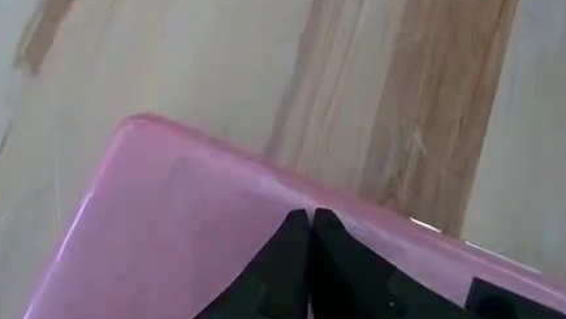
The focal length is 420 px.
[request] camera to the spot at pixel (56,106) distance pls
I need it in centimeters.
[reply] 13.3 centimeters.
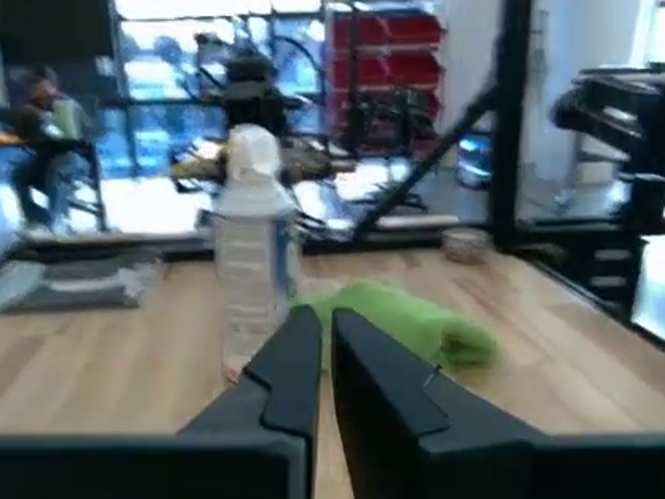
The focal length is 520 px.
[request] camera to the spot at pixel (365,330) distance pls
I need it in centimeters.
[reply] 9.3 centimeters.
